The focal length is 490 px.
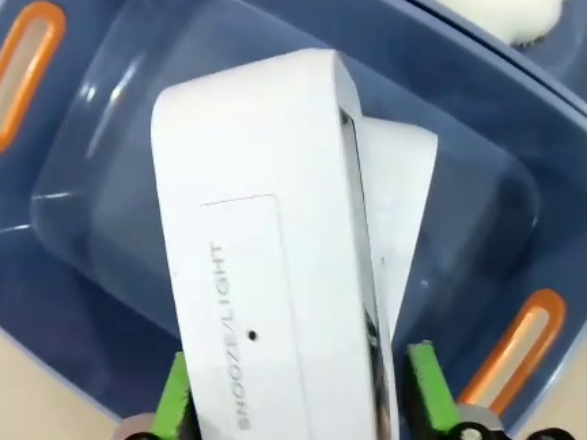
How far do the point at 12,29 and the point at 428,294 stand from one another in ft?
0.82

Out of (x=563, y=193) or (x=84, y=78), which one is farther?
(x=84, y=78)

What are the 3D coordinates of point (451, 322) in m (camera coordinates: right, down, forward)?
(0.085, 0.055, 0.253)

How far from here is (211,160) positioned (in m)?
0.11

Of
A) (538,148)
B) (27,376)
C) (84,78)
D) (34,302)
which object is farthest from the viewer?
(27,376)

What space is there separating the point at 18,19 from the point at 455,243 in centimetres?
24.7

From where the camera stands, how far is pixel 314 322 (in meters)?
0.11

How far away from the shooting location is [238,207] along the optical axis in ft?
0.35

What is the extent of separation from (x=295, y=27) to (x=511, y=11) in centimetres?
11.1

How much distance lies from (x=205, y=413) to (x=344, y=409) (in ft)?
0.11

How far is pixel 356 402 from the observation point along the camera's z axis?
4.17 inches

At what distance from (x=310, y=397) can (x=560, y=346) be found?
0.12 meters

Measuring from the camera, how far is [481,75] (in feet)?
0.56

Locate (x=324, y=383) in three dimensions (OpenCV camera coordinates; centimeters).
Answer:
(0.7, 3.7, 10.7)

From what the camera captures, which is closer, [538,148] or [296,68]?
[296,68]

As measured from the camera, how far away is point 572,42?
0.763ft

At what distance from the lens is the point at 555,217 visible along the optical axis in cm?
21.7

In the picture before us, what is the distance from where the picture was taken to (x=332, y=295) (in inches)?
4.13

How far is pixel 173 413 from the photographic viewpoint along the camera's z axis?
111mm

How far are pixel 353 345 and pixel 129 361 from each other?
0.16m

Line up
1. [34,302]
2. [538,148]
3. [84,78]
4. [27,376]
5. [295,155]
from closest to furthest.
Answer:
[295,155] → [538,148] → [34,302] → [84,78] → [27,376]

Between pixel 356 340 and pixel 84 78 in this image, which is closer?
pixel 356 340

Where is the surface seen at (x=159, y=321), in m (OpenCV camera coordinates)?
(-0.077, 0.058, 0.273)
